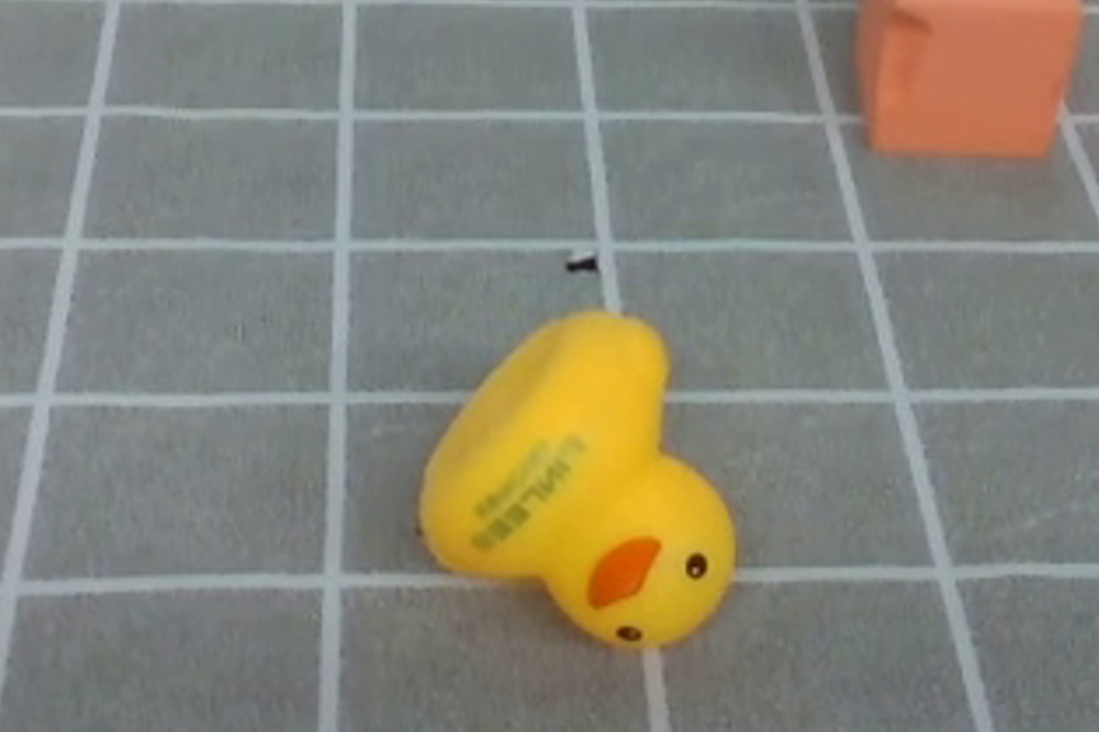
> Give me the width of the rubber duck at x=551, y=478, please. Answer in mm.
about 44 mm
> Give me the depth of the rubber duck at x=551, y=478. Answer in mm.
about 298 mm
